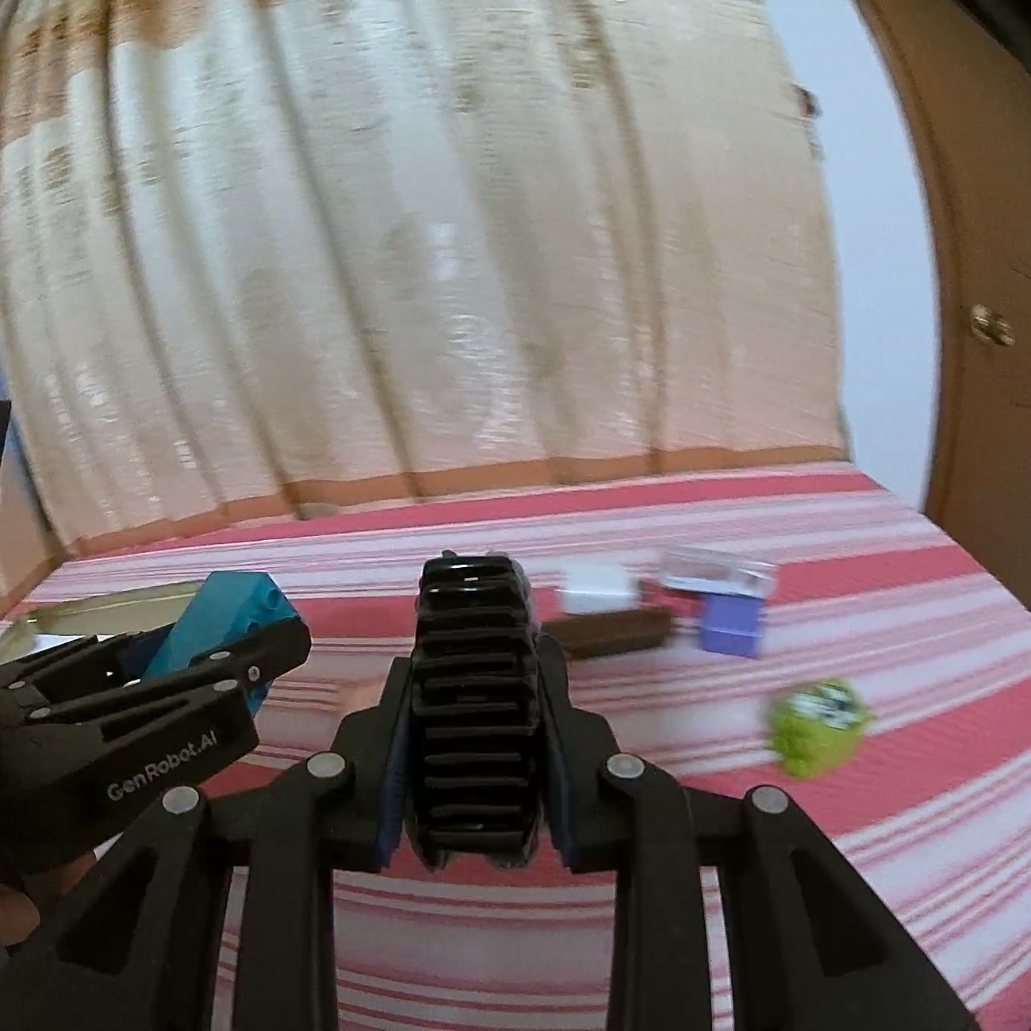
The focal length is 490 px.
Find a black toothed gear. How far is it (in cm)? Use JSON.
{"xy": [475, 667], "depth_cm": 10.4}
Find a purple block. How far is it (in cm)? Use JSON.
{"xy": [731, 624], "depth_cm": 25.3}
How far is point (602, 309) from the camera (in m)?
0.411
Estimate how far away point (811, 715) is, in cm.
17.6
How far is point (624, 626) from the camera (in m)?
0.279
